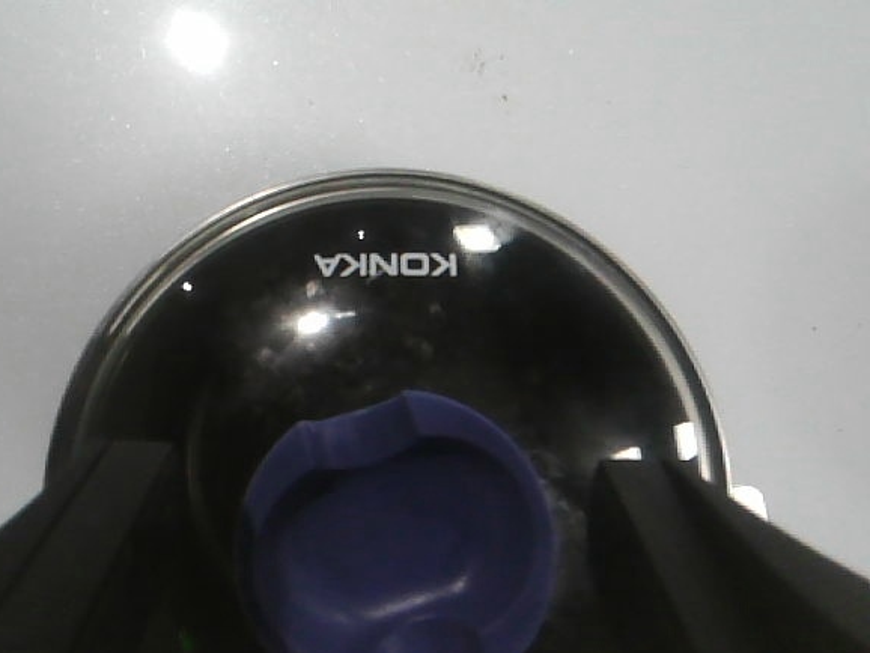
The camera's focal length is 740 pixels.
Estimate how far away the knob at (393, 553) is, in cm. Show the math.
Physical size ~ 6.0 cm
Endpoints: (247, 601), (550, 502)
Apparent size = sqrt((550 - 247)**2 + (601 - 502)**2) = 319 px
Depth = focal length * physical size / apparent size = 740 * 6.0 / 319 = 13.9 cm
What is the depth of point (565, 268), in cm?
18.9
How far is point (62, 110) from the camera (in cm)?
28.5
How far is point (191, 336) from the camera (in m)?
0.18
